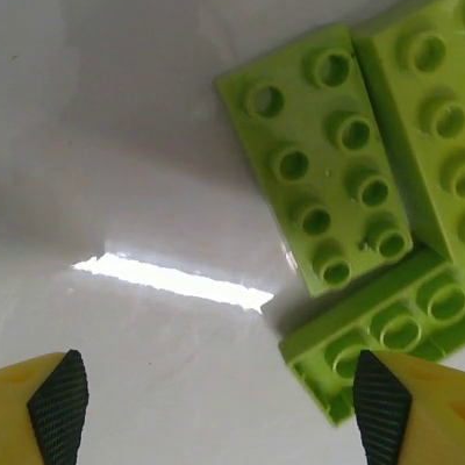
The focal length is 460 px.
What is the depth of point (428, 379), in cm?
7.5
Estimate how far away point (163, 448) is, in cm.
14.7
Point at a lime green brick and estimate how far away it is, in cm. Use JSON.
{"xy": [442, 58], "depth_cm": 9.7}
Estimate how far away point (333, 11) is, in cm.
10.8
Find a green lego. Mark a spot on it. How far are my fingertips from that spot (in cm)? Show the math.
Where the fingertips would meet: pixel (219, 374), depth ~ 9.4 cm
Green lego: pixel (298, 102), depth ~ 10.5 cm
Forward = object depth - fingertip depth = 10.5 - 9.4 = 1.1 cm
Right of the fingertips ~ 1.8 cm
Down from the fingertips ~ -5.8 cm
Straight-line distance = sqrt(forward**2 + right**2 + down**2) = sqrt(1.1**2 + 1.8**2 + (-5.8)**2) = 6.2 cm
